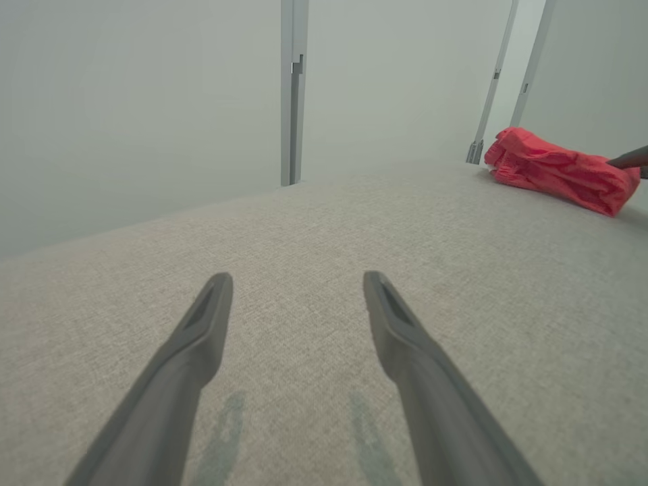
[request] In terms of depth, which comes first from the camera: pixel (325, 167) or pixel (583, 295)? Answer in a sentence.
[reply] Pixel (583, 295) is nearer the lens.
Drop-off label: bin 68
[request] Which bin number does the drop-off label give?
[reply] The drop-off label gives bin 68.
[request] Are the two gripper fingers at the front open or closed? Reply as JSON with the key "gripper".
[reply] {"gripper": "open"}
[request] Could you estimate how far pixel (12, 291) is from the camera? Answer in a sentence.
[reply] The camera is 6.9 inches from pixel (12, 291).
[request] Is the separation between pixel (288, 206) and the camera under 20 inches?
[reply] yes
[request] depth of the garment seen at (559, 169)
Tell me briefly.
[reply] Maybe 14.4 inches.
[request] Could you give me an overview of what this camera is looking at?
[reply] Two grey gripper fingers reach out over a mostly bare, pale speckled surface. A bundle of bright red fabric lies at the far right, with a dark pointed object touching it from the edge of the view. Plain pale panels and grey metal posts stand behind.
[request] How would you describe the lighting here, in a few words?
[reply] Soft, even and slightly dim
